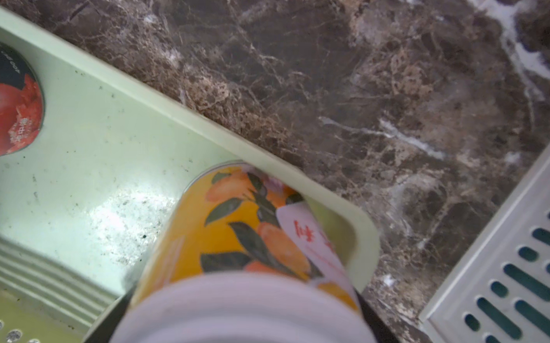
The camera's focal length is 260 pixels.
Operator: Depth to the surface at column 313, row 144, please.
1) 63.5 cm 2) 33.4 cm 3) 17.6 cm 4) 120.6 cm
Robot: 3)
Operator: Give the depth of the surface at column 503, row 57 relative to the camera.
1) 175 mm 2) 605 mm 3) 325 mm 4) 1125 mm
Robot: 1)
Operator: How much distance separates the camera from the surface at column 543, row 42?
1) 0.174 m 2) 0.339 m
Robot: 1)
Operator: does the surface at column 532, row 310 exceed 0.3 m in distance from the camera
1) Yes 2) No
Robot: 2)
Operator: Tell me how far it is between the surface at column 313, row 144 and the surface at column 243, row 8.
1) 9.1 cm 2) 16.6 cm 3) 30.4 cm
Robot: 1)
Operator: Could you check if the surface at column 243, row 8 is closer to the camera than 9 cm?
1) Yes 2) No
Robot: 2)
